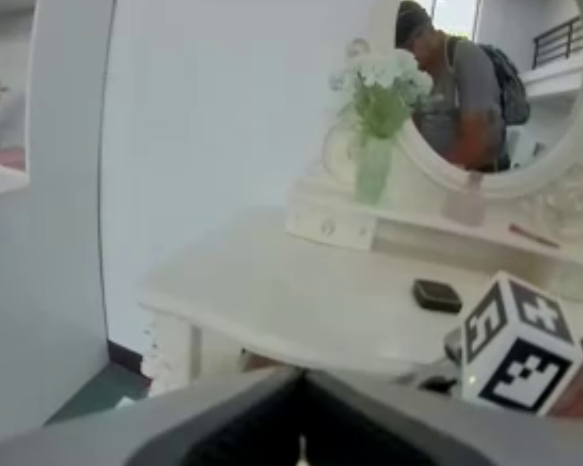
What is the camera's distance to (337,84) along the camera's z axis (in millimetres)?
516

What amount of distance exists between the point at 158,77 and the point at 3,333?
2.548 ft

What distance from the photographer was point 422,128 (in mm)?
652

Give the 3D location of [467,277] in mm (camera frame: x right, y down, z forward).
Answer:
(337, 90, 574)

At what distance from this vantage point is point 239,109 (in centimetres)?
72.7

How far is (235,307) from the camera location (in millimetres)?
388

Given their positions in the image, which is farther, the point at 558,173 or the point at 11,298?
the point at 11,298

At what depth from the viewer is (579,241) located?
60.1 centimetres

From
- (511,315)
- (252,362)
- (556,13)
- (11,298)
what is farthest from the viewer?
(11,298)

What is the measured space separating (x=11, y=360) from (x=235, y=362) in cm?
73.9

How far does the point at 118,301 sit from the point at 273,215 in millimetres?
690

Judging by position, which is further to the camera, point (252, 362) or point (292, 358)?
point (252, 362)

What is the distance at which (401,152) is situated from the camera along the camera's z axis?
0.65 m

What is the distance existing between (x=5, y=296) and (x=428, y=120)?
1089 mm

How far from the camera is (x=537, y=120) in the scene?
1.916 ft

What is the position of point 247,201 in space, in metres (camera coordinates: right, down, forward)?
(-0.109, -0.079, 0.792)

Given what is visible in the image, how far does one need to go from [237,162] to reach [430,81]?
47.2 centimetres

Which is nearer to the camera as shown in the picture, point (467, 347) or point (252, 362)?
point (467, 347)

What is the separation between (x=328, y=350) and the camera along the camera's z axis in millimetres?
345

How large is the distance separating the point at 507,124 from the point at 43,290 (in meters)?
1.24

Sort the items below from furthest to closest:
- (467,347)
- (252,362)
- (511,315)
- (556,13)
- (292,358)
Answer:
(556,13), (252,362), (292,358), (467,347), (511,315)

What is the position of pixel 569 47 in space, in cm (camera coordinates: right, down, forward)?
(62.1, -40.2, 51.2)

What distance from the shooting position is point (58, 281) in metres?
0.81
